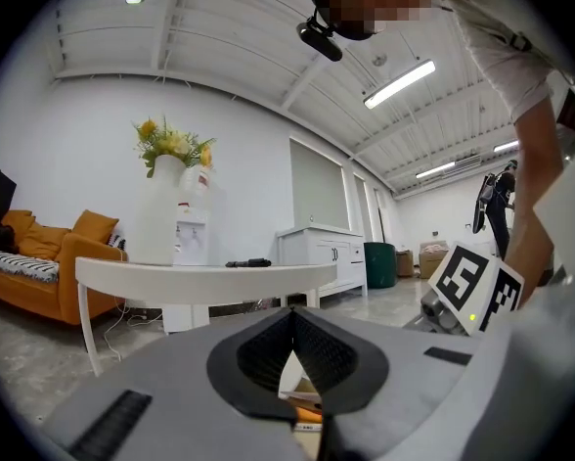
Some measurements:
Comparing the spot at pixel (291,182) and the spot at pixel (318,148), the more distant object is the spot at pixel (318,148).
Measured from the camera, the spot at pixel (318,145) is 263cm away.
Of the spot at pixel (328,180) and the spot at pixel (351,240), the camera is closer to the spot at pixel (351,240).
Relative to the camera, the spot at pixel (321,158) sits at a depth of 271cm.
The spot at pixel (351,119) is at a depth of 228cm.
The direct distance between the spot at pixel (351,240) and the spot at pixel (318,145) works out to 205cm.
